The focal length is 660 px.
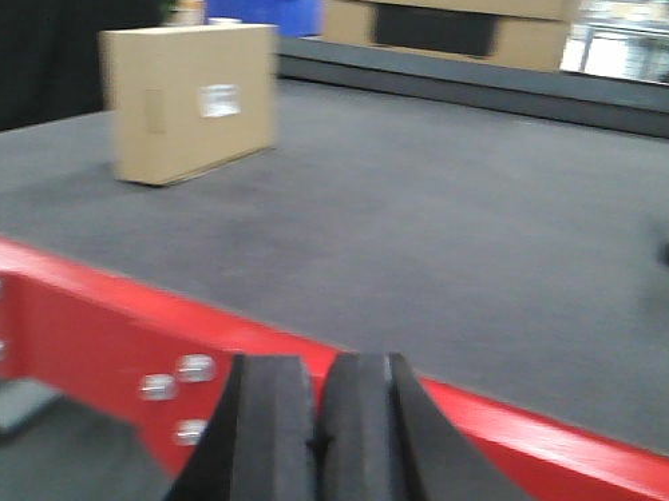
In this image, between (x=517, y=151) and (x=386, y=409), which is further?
(x=517, y=151)

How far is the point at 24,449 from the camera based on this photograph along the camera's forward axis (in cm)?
168.9

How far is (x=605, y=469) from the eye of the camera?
0.349 metres

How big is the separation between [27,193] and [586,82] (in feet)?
3.055

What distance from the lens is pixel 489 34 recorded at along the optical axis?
4.431 feet

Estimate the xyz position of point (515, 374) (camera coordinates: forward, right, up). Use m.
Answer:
(0.424, 0.113, -0.078)

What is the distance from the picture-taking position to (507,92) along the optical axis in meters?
1.183

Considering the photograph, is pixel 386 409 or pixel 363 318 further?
pixel 363 318

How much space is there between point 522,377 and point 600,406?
46 millimetres

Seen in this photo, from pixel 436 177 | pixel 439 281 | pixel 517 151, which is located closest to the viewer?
pixel 439 281

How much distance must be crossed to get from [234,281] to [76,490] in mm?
1322

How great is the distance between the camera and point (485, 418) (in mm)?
375

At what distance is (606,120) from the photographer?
1147 millimetres

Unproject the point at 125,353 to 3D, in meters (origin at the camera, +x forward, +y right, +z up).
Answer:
(0.460, -0.145, -0.072)

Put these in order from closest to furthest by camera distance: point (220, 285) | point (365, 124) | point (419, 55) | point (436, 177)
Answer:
point (220, 285), point (436, 177), point (365, 124), point (419, 55)

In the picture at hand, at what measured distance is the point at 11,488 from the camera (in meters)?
1.574

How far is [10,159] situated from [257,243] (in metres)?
0.350

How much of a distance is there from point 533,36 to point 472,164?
0.581m

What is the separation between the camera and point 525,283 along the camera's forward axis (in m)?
0.554

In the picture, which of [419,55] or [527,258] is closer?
[527,258]

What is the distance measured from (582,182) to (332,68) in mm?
586

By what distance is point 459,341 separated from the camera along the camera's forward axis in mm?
456

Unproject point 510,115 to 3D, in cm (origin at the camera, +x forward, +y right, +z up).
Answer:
(118.7, 31.4, 24.2)
